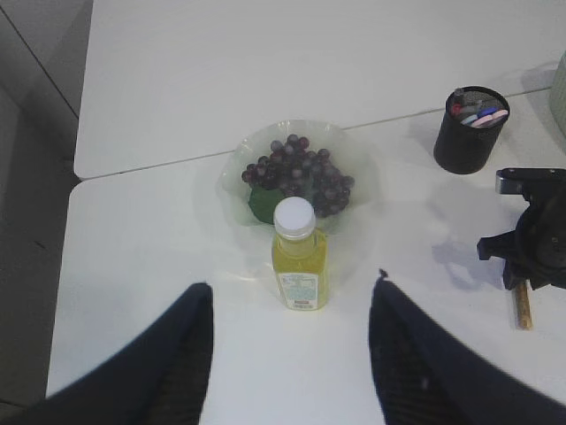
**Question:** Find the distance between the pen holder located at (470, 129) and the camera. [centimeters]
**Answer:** About 58.2 cm.

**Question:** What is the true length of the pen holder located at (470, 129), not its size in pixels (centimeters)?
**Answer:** About 12.8 cm.

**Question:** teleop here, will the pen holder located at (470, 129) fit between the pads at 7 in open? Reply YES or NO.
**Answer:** YES.

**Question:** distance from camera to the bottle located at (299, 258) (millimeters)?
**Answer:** About 457 mm.

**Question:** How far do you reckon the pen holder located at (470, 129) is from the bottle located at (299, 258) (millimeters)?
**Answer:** About 305 mm.

